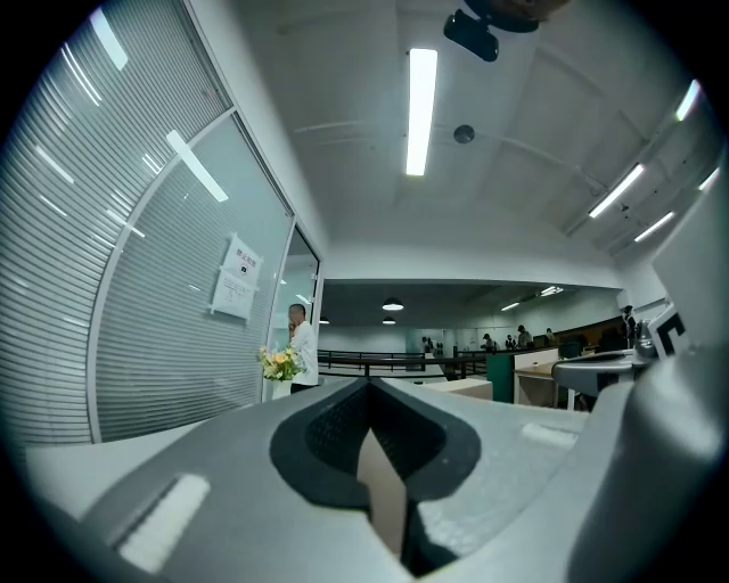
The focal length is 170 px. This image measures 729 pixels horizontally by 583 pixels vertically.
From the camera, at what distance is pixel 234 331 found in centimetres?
88.4

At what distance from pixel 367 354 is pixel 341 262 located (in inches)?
144.34

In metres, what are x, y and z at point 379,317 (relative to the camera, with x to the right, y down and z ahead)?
(0.454, 0.753, 5.667)

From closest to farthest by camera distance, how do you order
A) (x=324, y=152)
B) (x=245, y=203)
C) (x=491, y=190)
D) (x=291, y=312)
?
(x=245, y=203) → (x=291, y=312) → (x=324, y=152) → (x=491, y=190)

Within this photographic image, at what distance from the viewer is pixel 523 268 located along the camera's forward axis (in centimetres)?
228.7

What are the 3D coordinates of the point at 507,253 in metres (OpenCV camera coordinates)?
(2.381, -0.697, 2.387)

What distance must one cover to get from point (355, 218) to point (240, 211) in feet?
7.145

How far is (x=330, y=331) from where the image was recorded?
5.715 metres

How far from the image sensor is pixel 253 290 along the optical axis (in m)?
1.055

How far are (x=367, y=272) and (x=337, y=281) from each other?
479mm

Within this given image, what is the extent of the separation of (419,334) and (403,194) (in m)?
4.309

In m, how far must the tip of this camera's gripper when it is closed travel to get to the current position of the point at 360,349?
5.665

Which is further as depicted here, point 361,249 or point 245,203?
point 361,249

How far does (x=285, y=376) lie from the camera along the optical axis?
551 millimetres

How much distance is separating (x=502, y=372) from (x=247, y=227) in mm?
3180

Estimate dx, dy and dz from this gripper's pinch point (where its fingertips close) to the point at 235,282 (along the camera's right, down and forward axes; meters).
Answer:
(-0.792, -0.123, 0.776)

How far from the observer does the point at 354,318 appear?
574.1 centimetres

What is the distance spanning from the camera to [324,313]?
582.4 cm

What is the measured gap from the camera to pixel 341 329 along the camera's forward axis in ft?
18.751

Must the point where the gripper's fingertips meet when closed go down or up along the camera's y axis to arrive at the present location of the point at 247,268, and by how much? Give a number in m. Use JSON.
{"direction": "up", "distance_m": 0.227}

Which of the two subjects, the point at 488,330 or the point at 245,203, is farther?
the point at 488,330

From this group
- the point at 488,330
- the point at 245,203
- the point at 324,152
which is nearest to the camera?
the point at 245,203

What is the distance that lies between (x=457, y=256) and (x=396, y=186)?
1482 millimetres

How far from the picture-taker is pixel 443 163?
201.9 centimetres

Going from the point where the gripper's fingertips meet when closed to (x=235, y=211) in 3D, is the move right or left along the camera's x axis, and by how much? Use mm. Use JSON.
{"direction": "left", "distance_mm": 811}

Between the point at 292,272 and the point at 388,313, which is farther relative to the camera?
the point at 388,313

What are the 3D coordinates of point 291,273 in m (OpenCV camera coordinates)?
(-0.756, -0.209, 1.643)
